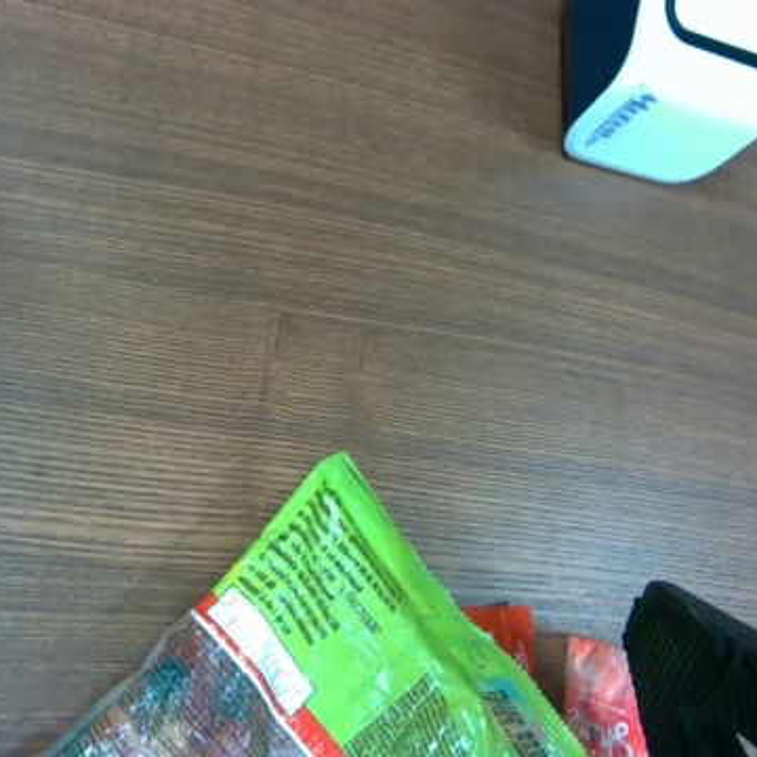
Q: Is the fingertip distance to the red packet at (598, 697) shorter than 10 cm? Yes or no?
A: no
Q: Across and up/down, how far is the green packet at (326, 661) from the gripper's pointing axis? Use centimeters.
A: The sideways and vertical offset from the gripper's axis to the green packet at (326, 661) is 1.1 cm to the right and 11.1 cm down.
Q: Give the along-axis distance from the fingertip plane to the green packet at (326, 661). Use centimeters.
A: Depth-wise, along the approach, the green packet at (326, 661) lies in front of the fingers by 9.2 cm.
